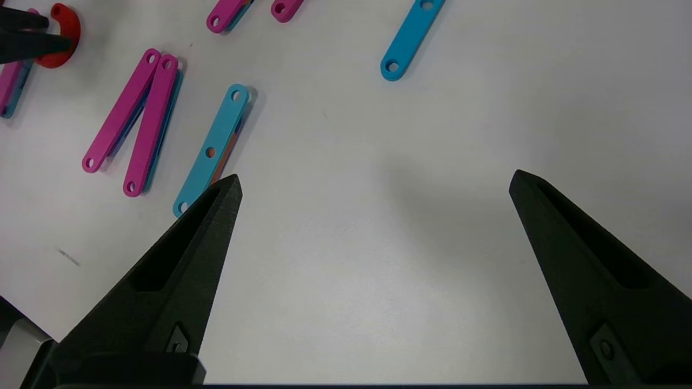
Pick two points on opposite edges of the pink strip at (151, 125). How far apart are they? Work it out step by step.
True size ≈ 12.8 cm
Edges: (131, 196), (171, 55)
Apparent size = √((171 − 131)² + (196 − 55)²) = 147 px
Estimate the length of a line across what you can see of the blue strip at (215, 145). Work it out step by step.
True size ≈ 10.6 cm
Edges: (187, 205), (243, 86)
Apparent size = √((243 − 187)² + (205 − 86)²) = 132 px
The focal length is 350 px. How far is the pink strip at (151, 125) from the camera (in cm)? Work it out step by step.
Depth = focal length × true size ÷ apparent size = 350 × 12.8 ÷ 147 = 30.5 cm
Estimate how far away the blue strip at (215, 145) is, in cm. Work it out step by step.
Depth = focal length × true size ÷ apparent size = 350 × 10.6 ÷ 132 = 28.1 cm
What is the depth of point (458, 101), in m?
0.24
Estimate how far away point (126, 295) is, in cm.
7.4
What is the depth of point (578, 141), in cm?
21.8
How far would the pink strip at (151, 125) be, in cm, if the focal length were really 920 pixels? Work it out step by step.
Depth = focal length × true size ÷ apparent size = 920 × 12.8 ÷ 147 = 80.1 cm
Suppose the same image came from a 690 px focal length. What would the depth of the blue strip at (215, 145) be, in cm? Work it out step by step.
Depth = focal length × true size ÷ apparent size = 690 × 10.6 ÷ 132 = 55.4 cm
